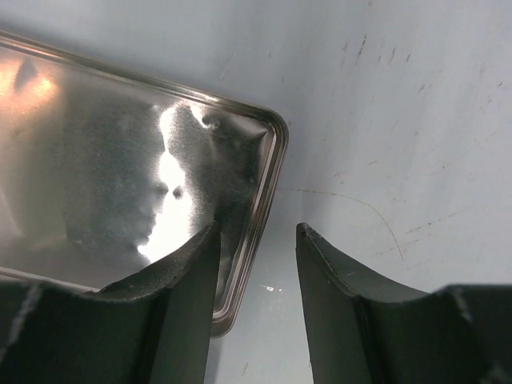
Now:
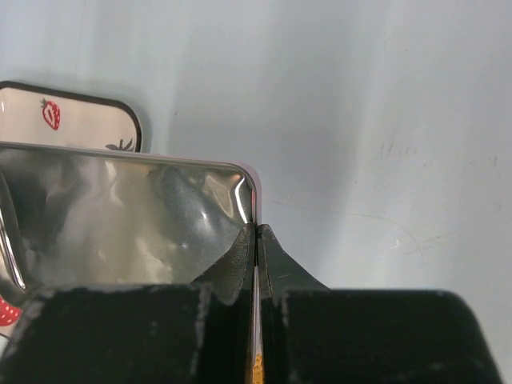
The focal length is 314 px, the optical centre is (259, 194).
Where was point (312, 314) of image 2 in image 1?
on the gripper
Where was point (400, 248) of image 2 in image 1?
[367, 246]
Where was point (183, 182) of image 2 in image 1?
moved
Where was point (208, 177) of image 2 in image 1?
moved
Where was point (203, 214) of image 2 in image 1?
moved
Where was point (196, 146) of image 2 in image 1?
out of view
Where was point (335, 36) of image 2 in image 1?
out of view
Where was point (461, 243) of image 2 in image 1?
[464, 231]
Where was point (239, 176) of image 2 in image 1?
moved
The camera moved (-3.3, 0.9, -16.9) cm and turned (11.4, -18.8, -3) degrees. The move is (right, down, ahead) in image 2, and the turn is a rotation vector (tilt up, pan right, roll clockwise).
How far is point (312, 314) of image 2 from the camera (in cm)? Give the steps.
Match in image 1: it moves with the camera, so can't triangulate
Estimated depth ~ 3.2 cm
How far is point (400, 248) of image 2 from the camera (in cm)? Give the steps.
Match in image 1: (367, 246)
Lens distortion: small
Corrected for the turn = (367, 246) rotated by (-11.4, 18.8, 3) degrees = (510, 343)
Disparity in x = 510 - 400 = 110 px
Pixels from centre = 510 - 259 = 251 px
Depth = (focal length * move right - pixels from centre * move ahead) / disparity = (314 * (-3.3) - 251 * (-16.9)) / 110 = (-1036.2 - (-4241.9)) / 110 = 3205.7 / 110 = 29.1 cm
